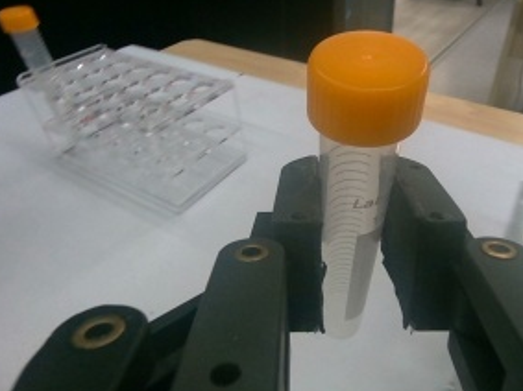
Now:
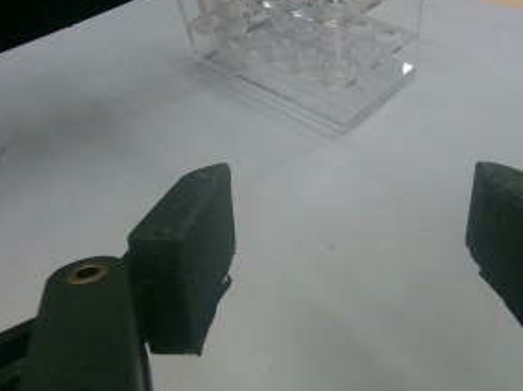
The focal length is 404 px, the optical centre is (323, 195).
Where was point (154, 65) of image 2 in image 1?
[12, 160]
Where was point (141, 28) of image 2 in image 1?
[4, 124]
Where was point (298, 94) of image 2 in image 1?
[143, 182]
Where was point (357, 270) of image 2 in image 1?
hidden
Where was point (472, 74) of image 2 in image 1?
[293, 155]
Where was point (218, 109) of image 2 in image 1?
[70, 199]
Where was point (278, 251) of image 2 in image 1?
hidden
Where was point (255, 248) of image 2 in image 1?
hidden
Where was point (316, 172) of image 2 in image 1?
[150, 249]
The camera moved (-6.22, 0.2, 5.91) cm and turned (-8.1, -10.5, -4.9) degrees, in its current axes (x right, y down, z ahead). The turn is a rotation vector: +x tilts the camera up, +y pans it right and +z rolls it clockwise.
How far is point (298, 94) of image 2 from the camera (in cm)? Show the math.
Match in image 1: (143, 182)
Lens distortion: small
With the camera's turn undone = (143, 182) rotated by (8.1, 10.5, 4.9) degrees = (228, 115)
Disparity in x = 228 - 298 = -70 px
Pixels from centre = 228 - 323 = -95 px
Depth = (focal length * move right - pixels from centre * move ahead) / disparity = (404 * (-6.22) - (-95) * 5.91) / (-70) = (-2512.88 - (-561.45)) / (-70) = -1951.43 / (-70) = 27.9 cm
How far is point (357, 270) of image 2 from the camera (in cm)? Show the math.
Match in image 1: hidden, so can't triangulate
Depth by eye ~ 18.4 cm
